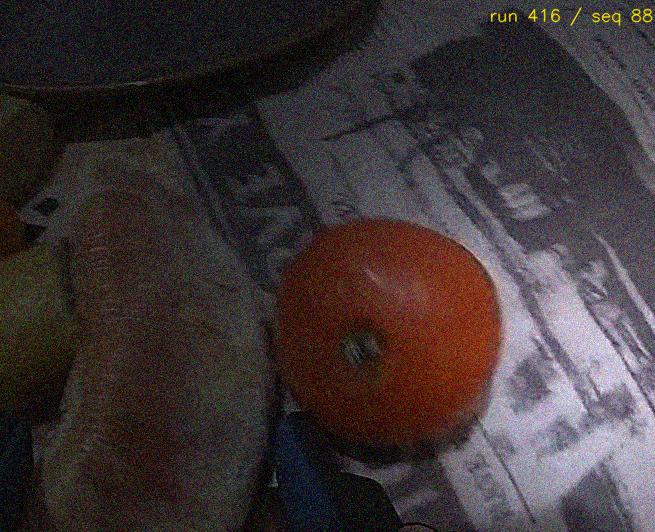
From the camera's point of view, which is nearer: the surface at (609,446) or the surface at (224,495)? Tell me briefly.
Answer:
The surface at (224,495) is nearer the lens.
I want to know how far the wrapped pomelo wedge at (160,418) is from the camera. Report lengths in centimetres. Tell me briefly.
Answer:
Estimated at 10.5 cm.
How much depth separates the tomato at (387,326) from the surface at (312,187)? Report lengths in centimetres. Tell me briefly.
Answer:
About 6.1 cm further away.
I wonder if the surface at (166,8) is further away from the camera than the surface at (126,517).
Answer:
Yes.
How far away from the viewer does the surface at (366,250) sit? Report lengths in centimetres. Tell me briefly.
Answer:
I'd estimate 11.4 cm.
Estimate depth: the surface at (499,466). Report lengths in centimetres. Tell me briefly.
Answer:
Roughly 12.6 cm from the viewpoint.
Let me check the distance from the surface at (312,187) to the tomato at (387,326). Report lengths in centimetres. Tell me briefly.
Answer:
Around 7.1 cm, point to point.
